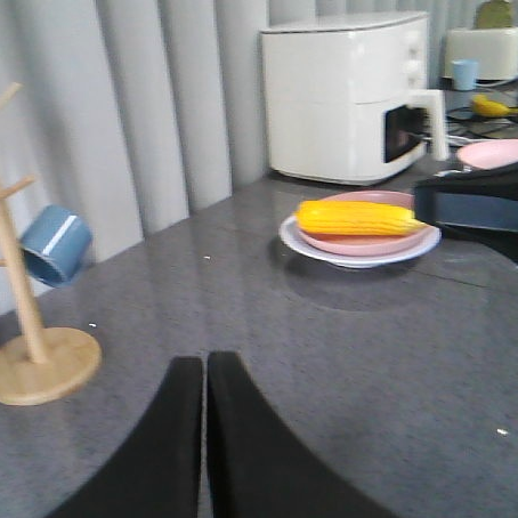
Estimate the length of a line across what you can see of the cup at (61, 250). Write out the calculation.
Actual size ≈ 6.7 cm
Edges: (28, 228), (82, 264)
Size in pixels = √((82 − 28)² + (264 − 228)²) = 65 px
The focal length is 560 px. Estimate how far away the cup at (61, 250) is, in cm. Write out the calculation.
Distance from the camera = focal length × actual size / size in pixels = 560 × 6.7 / 65 = 57.7 cm
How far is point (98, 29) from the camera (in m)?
0.720
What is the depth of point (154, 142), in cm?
85.0
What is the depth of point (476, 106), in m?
1.241
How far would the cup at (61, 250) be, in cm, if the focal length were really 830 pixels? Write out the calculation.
Distance from the camera = focal length × actual size / size in pixels = 830 × 6.7 / 65 = 85.6 cm
